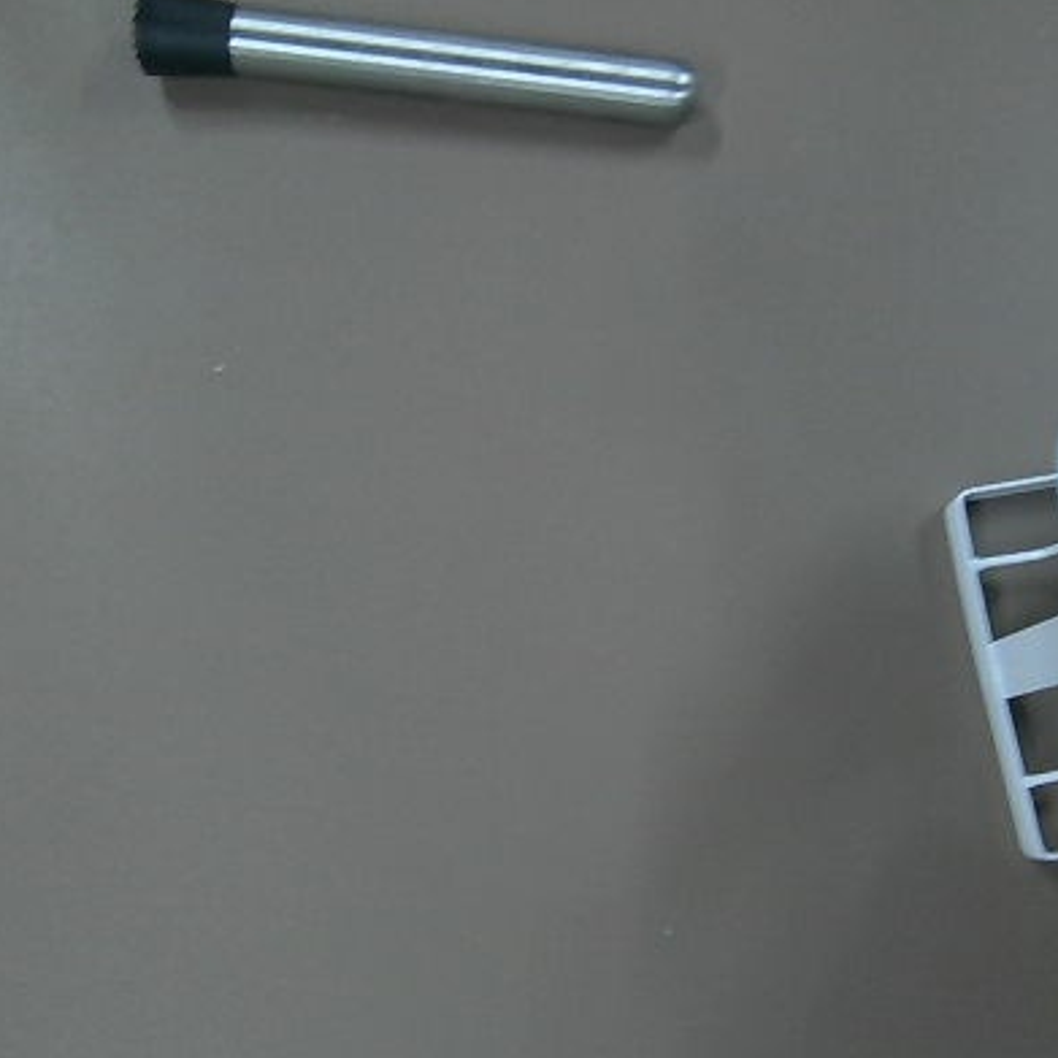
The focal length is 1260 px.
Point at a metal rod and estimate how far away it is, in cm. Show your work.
Position in the image: (415, 55)
Edges: (133, 28), (693, 110)
Apparent size = √((693 − 133)² + (110 − 28)²) = 566 px
Real size ≈ 20.5 cm
Distance from the camera = focal length × real size / apparent size = 1260 × 20.5 / 566 = 45.6 cm
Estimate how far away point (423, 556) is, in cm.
45.1
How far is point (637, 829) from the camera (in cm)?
43.8
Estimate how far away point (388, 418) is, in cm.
45.9
